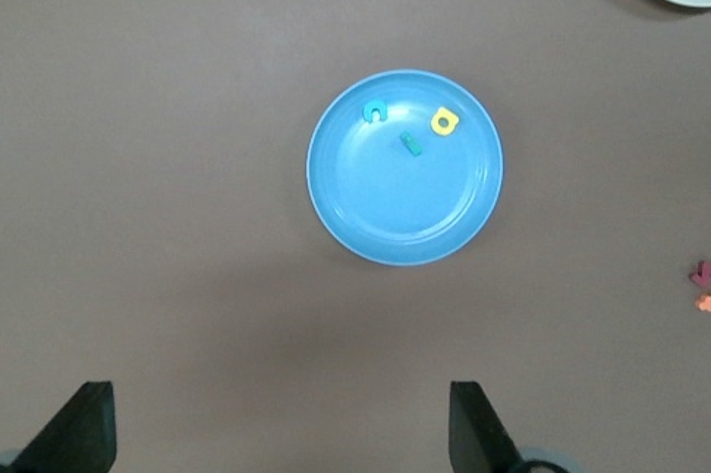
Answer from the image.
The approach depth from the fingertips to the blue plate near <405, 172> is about 0.428m.
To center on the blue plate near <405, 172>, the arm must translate right.
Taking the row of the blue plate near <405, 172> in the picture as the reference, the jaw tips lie below it.
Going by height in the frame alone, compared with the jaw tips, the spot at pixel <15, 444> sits lower.
